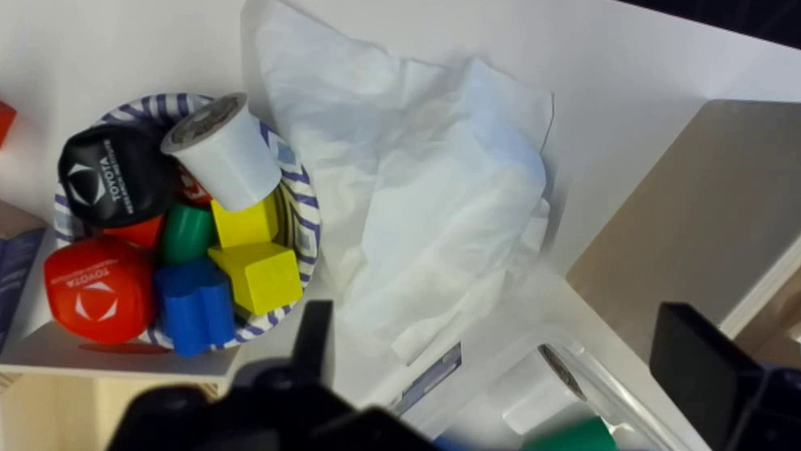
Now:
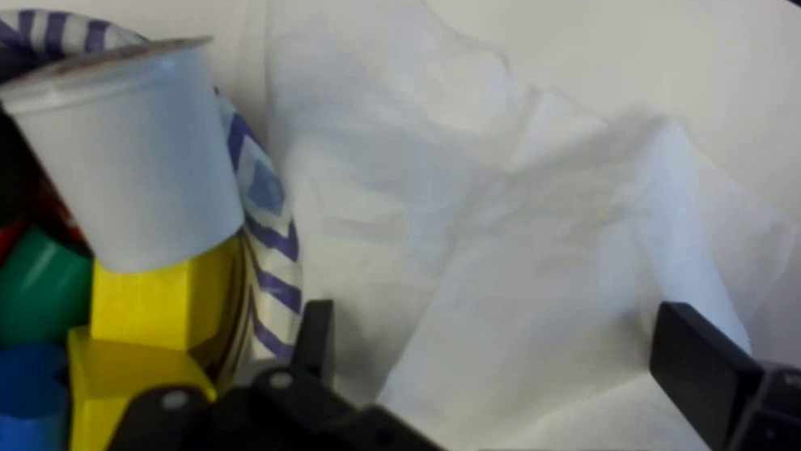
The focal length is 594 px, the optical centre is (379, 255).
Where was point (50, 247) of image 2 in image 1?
[186, 210]
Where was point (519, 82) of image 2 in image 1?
[394, 58]
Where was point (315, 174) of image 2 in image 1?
[305, 141]
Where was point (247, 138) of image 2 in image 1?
[270, 132]
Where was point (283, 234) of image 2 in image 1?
[300, 173]
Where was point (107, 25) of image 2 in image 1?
[185, 95]
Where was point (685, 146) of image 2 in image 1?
[487, 70]
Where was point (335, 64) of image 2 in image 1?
[295, 75]
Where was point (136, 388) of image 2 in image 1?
[258, 258]
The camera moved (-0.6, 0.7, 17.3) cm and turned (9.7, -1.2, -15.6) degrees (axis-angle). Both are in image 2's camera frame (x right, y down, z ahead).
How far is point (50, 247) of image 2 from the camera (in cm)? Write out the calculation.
In image 1: (186, 210)
Lens distortion: small
Without the rotation = (186, 210) rotated by (-9.7, 1.2, 15.6) degrees = (206, 261)
Parallax in x = 206 - 50 = 156 px
Pixels from centre = 206 - 379 = -173 px
Depth = (focal length * move right - pixels from centre * move ahead) / parallax = (594 * (-0.6) - (-173) * 17.3) / 156 = (-356.4 - (-2992.9)) / 156 = 2636.5 / 156 = 16.9 cm
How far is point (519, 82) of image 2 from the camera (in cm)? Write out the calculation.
In image 1: (394, 58)
Lens distortion: small
Without the rotation = (394, 58) rotated by (-9.7, 1.2, 15.6) degrees = (443, 176)
Parallax in y = 176 - 82 = 94 px
Pixels from centre = 176 - 255 = -79 px
Depth = (focal length * move down - pixels from centre * move ahead) / parallax = (594 * 0.7 - (-79) * 17.3) / 94 = (415.8 - (-1366.7)) / 94 = 1782.5 / 94 = 19.0 cm
